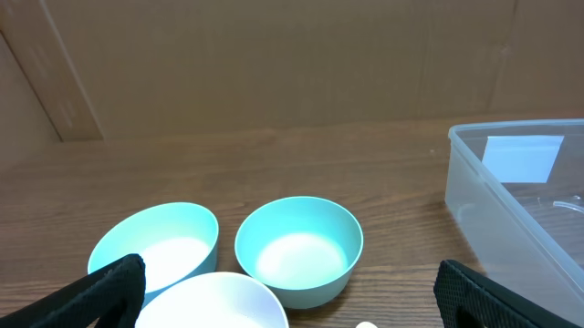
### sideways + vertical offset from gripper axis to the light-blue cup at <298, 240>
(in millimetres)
Shift 6 millimetres right and 149 millimetres down.

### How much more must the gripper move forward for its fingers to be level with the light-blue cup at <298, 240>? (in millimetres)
190 millimetres ahead.

